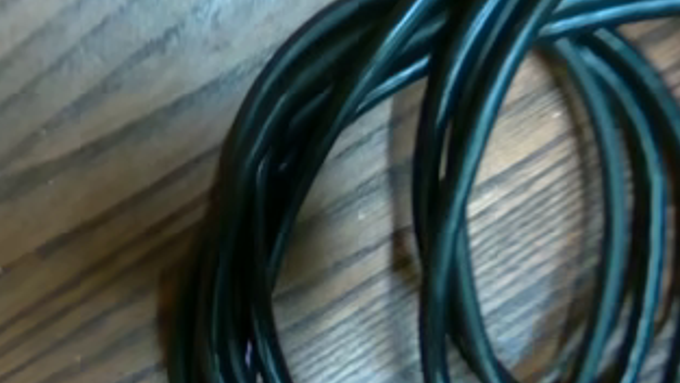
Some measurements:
Prompt: Need to know if the spot at x=346, y=48 is further from the camera than the spot at x=481, y=181. Reply YES or NO.
Response: NO

Prompt: For this image, determine the depth of the spot at x=437, y=223. [inches]
Response: 4.6 inches

Prompt: From where this photo was taken, how far away is the spot at x=589, y=231, in inches?
Response: 5.6 inches

Prompt: The spot at x=598, y=336 and the spot at x=316, y=55: which of them is farther from the lens?
Response: the spot at x=598, y=336

Prompt: Guess how far the spot at x=655, y=3 is from the lens. [inches]
Response: 4.8 inches

Prompt: distance from the spot at x=316, y=55 to the spot at x=481, y=181, in inches?
Response: 1.7 inches

